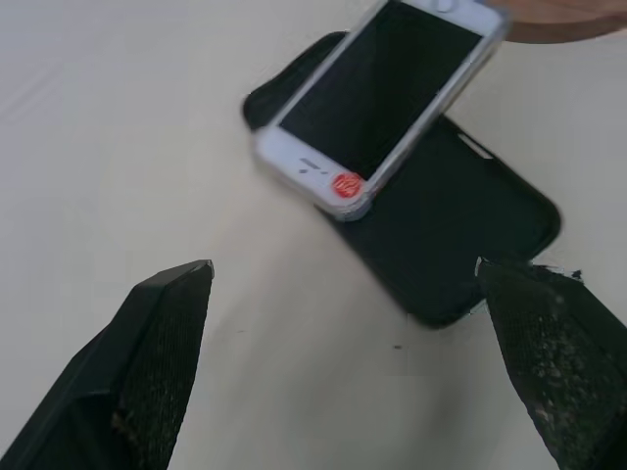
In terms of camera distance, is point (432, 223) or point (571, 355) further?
point (432, 223)

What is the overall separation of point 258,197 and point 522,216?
0.382 ft

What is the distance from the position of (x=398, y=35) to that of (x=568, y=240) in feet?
0.387

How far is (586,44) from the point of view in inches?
7.20

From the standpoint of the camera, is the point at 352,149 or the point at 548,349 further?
the point at 352,149

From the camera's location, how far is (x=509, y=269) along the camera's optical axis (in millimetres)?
87

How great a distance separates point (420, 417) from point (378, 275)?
0.055m

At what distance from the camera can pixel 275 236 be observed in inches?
6.98

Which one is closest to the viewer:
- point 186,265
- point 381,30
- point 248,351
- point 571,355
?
point 571,355

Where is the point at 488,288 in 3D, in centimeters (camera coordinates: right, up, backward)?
(4.5, -1.3, -9.8)

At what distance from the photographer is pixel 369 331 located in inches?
6.06

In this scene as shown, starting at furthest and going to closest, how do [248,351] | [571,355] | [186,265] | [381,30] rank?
[381,30]
[248,351]
[186,265]
[571,355]

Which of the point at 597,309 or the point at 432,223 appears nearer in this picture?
the point at 597,309

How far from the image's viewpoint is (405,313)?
154 millimetres

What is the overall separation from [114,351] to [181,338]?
0.74 inches

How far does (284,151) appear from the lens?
167 millimetres

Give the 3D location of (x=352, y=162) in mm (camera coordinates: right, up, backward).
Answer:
(16, 31, -160)

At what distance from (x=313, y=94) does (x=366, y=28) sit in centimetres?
4.5

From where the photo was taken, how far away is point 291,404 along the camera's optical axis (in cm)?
14.0

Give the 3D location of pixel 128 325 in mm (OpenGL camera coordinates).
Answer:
(-31, -15, -66)

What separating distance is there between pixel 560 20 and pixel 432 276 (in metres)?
0.139

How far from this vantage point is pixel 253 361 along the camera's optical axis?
0.149 meters

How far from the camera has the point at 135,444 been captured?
6.1 centimetres
